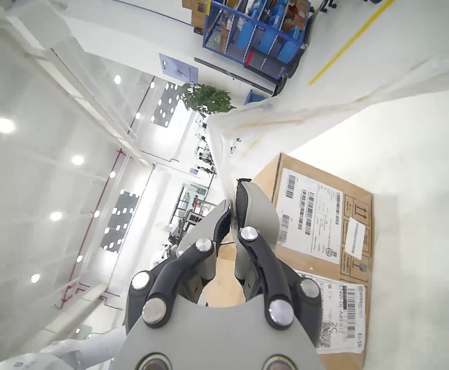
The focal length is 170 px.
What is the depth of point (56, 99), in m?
3.20
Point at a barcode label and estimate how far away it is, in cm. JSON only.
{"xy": [303, 192], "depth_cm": 22.3}
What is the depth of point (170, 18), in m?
2.62
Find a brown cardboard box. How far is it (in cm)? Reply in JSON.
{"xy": [356, 206], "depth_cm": 24.4}
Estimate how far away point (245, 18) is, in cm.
230.6
